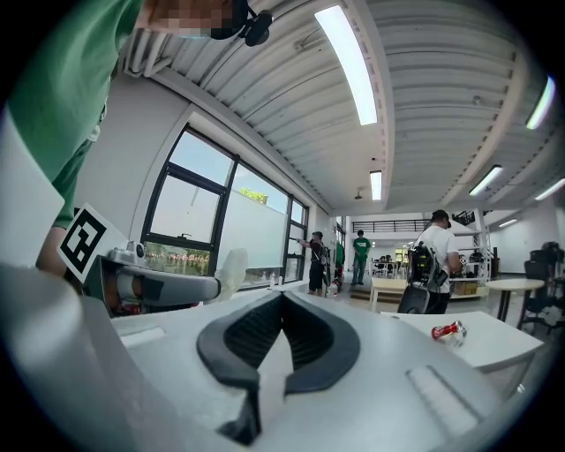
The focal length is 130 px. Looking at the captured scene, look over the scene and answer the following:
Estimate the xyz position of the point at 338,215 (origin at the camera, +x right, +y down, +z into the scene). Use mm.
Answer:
(1955, -369, 4533)

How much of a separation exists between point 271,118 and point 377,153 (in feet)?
5.90

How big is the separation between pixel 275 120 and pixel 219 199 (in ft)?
4.60

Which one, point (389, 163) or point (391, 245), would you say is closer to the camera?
point (389, 163)

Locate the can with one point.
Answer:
[448, 332]

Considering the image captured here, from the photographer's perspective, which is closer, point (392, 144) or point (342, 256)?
point (392, 144)

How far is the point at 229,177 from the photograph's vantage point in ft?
6.21

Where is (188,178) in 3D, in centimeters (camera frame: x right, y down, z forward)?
(-119.6, -59.7, 141.7)

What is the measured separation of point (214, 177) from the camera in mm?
1754

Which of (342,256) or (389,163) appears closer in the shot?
(389,163)

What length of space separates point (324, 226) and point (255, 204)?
269.8 cm

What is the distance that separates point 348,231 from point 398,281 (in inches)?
143.07

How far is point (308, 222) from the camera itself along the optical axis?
12.727ft

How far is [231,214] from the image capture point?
2011 millimetres

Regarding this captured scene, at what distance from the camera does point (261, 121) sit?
1.62 metres

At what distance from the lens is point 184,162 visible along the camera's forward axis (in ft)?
4.56

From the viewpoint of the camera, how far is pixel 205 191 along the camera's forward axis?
1638mm

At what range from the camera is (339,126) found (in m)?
1.53
